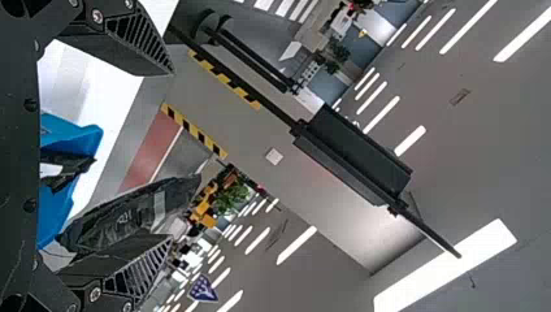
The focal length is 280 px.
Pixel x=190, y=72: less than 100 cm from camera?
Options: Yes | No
No
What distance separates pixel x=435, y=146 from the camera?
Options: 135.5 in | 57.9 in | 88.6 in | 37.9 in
135.5 in
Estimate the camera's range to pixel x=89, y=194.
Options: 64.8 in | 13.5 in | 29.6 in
29.6 in
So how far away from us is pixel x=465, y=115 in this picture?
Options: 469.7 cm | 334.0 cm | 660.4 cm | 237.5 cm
334.0 cm
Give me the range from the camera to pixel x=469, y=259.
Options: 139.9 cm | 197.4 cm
197.4 cm
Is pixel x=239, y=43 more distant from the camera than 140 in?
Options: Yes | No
No
